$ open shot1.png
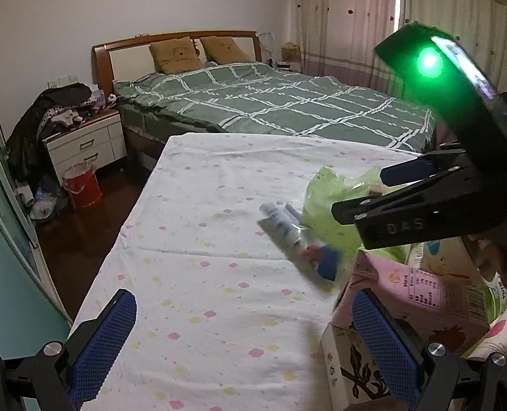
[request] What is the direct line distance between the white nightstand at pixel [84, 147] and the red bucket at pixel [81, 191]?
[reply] 32.8cm
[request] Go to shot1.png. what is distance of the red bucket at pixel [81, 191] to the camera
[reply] 143.2cm
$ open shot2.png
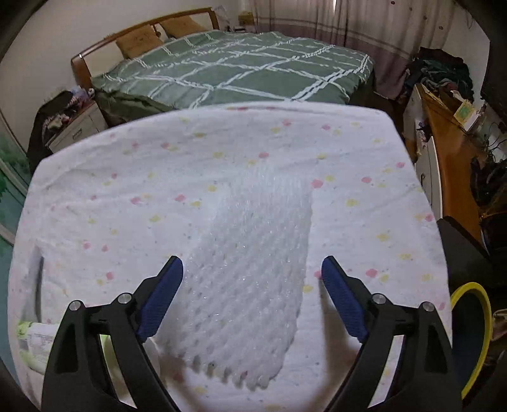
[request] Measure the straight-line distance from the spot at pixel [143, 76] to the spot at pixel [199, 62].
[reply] 38.1cm
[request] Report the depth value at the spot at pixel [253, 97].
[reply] 57.4cm
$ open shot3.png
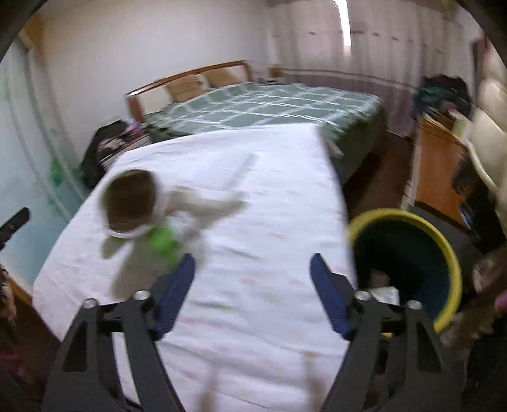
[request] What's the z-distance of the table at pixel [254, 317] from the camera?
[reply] 16.3cm
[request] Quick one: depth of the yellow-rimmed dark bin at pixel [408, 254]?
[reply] 27.8cm
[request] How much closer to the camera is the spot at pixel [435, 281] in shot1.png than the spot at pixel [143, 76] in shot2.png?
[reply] 76.6cm
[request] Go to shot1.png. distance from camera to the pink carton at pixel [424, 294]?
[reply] 14.4cm
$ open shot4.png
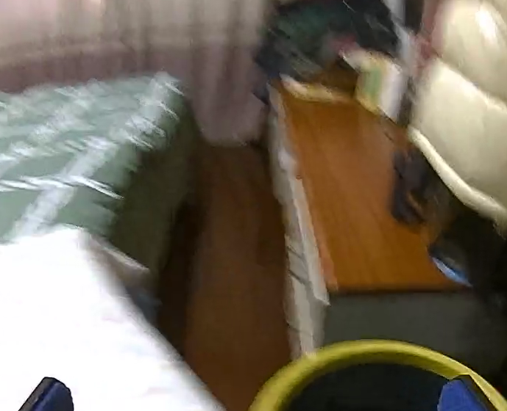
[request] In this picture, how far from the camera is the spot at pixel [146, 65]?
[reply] 281.9cm
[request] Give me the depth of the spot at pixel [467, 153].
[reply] 47.1cm
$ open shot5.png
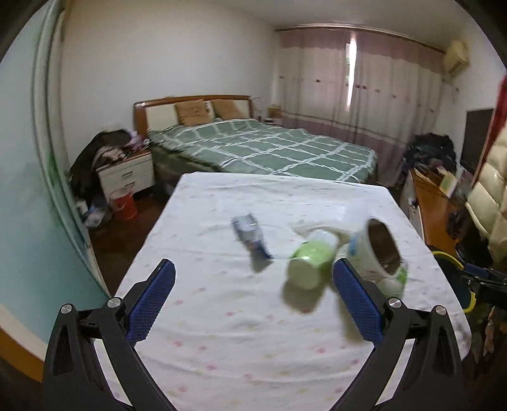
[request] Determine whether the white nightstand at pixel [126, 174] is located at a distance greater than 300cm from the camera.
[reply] no
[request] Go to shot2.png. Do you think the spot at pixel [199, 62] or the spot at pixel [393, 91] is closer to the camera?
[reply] the spot at pixel [199, 62]
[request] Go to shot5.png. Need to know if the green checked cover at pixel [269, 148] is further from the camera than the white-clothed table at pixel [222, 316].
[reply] yes
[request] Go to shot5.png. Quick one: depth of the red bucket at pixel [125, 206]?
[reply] 146.1cm
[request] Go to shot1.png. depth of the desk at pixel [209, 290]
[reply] 24.1cm
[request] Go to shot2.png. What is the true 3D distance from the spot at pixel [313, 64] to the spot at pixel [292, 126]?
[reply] 93.5cm
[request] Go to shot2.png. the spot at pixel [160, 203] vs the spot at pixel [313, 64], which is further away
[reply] the spot at pixel [313, 64]
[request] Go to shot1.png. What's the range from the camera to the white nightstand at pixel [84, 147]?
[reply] 152.5cm
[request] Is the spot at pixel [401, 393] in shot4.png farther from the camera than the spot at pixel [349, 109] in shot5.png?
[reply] no
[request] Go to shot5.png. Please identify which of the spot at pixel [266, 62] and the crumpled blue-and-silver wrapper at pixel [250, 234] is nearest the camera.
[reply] the crumpled blue-and-silver wrapper at pixel [250, 234]
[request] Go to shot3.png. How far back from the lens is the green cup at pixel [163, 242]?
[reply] 18.9cm
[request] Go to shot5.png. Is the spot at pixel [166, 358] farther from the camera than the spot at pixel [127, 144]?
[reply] no
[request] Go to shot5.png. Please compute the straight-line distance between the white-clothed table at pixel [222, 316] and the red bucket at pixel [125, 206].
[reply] 165.0cm
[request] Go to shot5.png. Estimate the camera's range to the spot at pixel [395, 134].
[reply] 217.8cm
